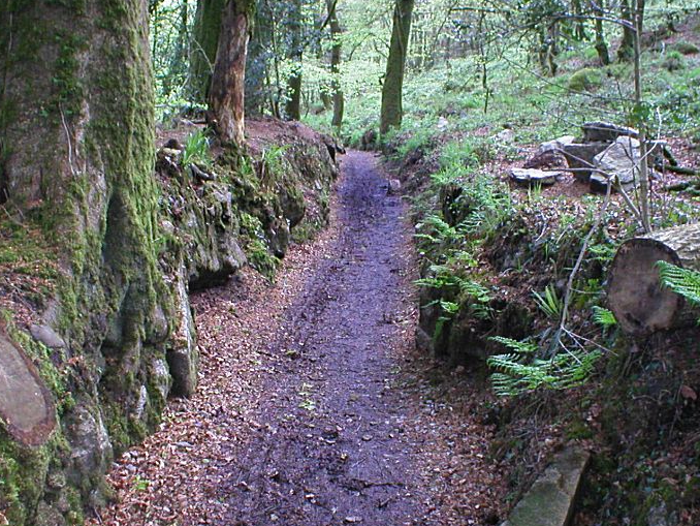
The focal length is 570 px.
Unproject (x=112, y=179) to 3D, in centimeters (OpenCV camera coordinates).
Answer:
(-207, -73, 491)

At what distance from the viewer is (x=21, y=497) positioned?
3.18 meters

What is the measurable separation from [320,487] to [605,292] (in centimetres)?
278

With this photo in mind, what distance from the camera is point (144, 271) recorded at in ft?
17.2

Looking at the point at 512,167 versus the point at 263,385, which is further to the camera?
the point at 512,167

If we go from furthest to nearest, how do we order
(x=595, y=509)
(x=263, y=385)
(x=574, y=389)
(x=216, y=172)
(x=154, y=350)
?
(x=216, y=172), (x=263, y=385), (x=154, y=350), (x=574, y=389), (x=595, y=509)

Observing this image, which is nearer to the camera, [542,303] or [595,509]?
[595,509]

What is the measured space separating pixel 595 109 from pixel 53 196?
15.4 feet

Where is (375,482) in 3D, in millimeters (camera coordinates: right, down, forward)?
(215, 1865, 4935)

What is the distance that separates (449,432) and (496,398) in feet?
1.84

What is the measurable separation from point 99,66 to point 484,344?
15.1 feet

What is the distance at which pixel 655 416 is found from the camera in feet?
12.1

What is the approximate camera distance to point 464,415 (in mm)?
5809

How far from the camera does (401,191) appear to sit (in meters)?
16.3

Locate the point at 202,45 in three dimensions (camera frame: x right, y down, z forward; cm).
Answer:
(-302, -445, 1149)

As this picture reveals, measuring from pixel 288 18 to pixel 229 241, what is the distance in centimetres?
1064

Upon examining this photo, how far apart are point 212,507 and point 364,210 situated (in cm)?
1117

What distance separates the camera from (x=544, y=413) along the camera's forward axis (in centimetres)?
467

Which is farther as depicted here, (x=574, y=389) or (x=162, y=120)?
(x=162, y=120)

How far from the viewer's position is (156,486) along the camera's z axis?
4.68 m

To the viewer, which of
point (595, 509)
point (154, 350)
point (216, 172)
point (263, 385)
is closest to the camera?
point (595, 509)

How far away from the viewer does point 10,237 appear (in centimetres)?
429

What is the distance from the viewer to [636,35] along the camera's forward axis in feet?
16.3
